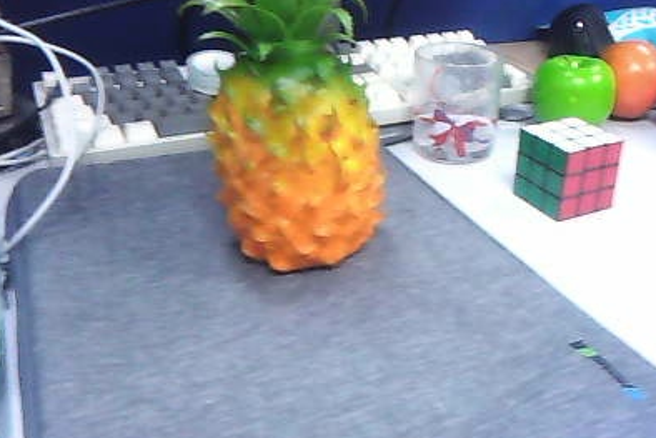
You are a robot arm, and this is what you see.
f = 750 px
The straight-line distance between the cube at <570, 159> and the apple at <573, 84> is seventeen centimetres.
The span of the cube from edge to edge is eight centimetres.
